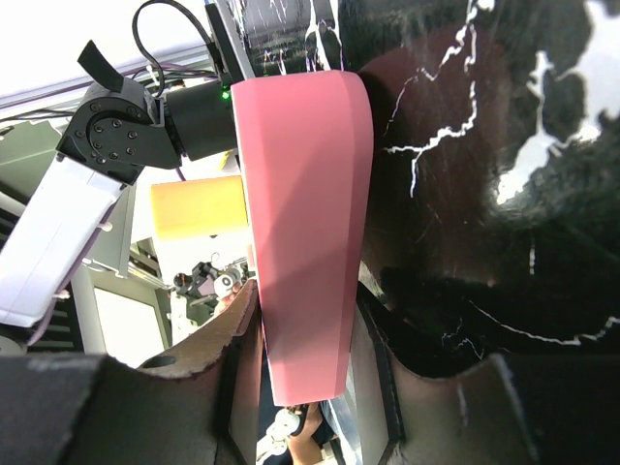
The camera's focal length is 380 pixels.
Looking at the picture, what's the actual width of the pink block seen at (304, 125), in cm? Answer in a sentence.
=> The true width of the pink block seen at (304, 125) is 2.8 cm.
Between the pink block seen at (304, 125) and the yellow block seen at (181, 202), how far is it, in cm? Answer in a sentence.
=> A straight line from the yellow block seen at (181, 202) to the pink block seen at (304, 125) would be 29.0 cm long.
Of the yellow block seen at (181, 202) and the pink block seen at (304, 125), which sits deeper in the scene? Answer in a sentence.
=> In terms of distance to the camera, between the yellow block seen at (181, 202) and the pink block seen at (304, 125) the larger belongs to the yellow block.
